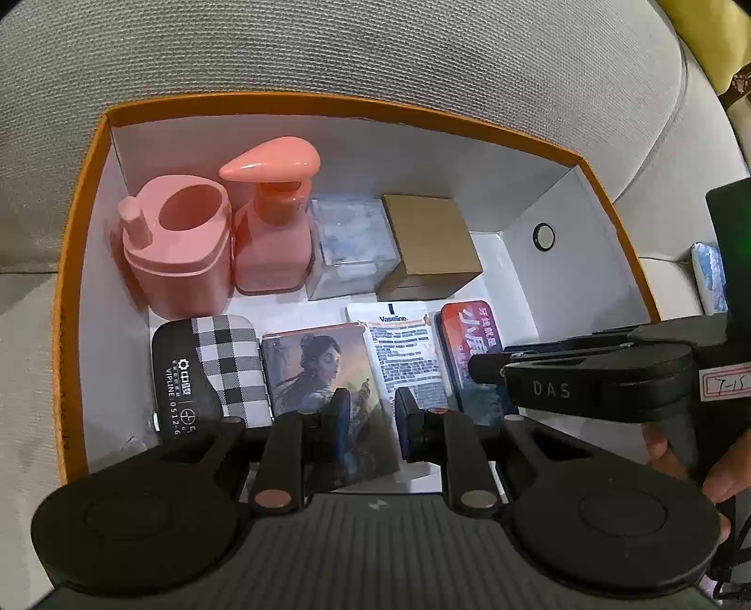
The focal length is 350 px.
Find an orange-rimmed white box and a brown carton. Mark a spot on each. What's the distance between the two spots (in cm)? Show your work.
Orange-rimmed white box: pixel (512, 183), depth: about 22.7 cm
Brown carton: pixel (431, 233), depth: about 20.9 cm
Gap across the image: about 7.8 cm
Depth gap = 22.7 - 20.9 = 1.8 cm
Total distance = sqrt(gap across the image^2 + depth gap^2) = sqrt(7.8^2 + 1.8^2) = 8.0 cm
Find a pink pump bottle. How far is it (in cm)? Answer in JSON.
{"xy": [272, 229], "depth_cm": 15.8}
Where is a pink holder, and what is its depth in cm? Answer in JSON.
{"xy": [176, 223], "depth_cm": 13.5}
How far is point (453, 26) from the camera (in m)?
0.129
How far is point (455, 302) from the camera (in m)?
0.234
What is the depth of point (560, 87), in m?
0.173
